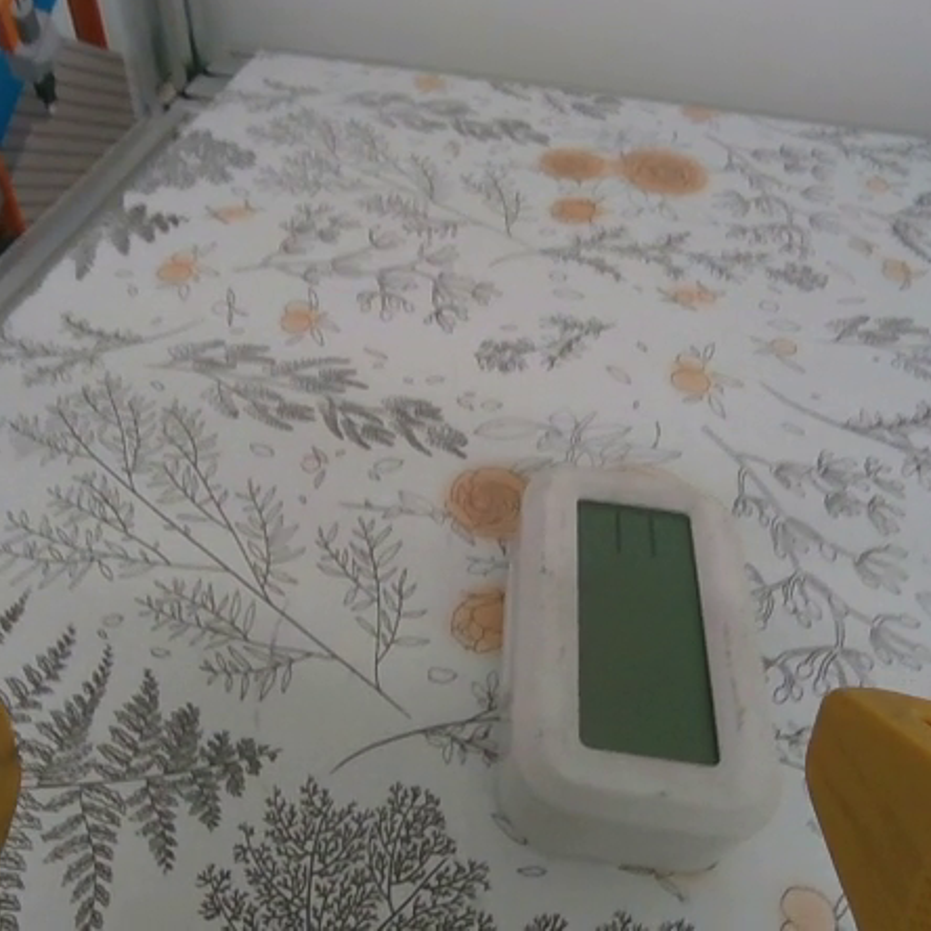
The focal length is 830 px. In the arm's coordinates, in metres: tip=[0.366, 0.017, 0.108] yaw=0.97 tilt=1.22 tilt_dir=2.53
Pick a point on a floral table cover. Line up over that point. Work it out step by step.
Floral table cover: pixel (200, 521)
Where the gripper would land: below the picture
Gap right in the picture ≈ -0.058 m
Gap up in the picture ≈ 0.109 m
Picture right, in the arm's axes = (cos(yaw), sin(yaw)) = (cos(0.97), sin(0.97)) = (0.565, 0.825)
Picture up, in the arm's axes = (-sin(yaw), cos(yaw)) = (-0.825, 0.565)
Move = gap right × picture right + gap up × picture up = -0.058 × (0.565, 0.825) + 0.109 × (-0.825, 0.565) = (-0.123, 0.014) m
Goal = tip + move = (0.366, 0.017) + (-0.123, 0.014) = (0.243, 0.031) m
Distance to move = √((-0.123)² + 0.014²) = 0.124 m
Already lined up (within 0.02 m)? 0.124 ≥ 0.02, so no
